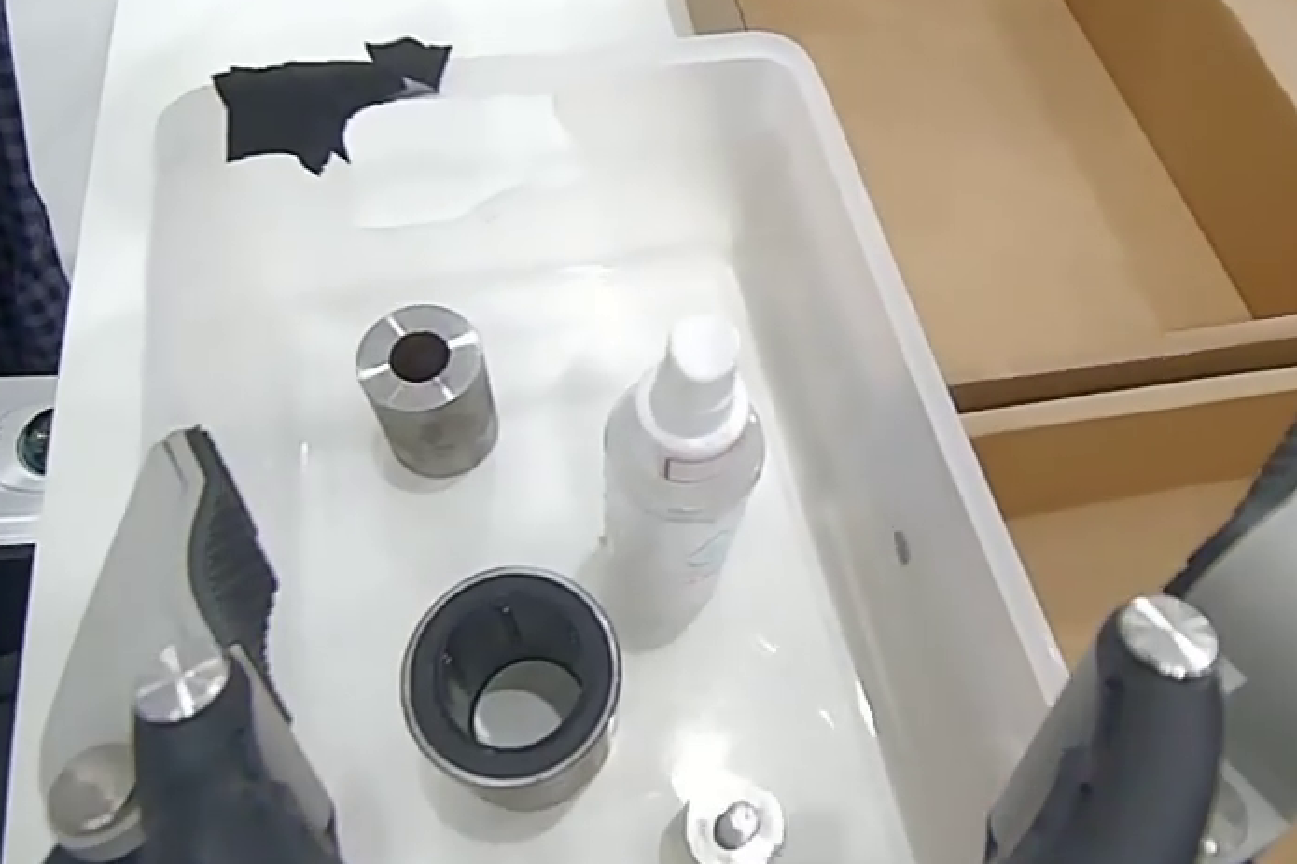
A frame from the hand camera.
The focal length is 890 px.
The metal cylinder @ column 417, row 364 is roughly 1.4 in across.
As far as I can tell, the white cap @ column 691, row 405 is 7.2 in from the camera.
The longest side of the metal cylinder @ column 417, row 364 is approximately 2.3 in.
